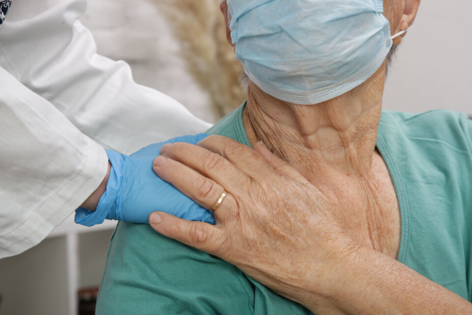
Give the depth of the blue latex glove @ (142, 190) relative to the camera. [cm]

approximately 53.5 centimeters

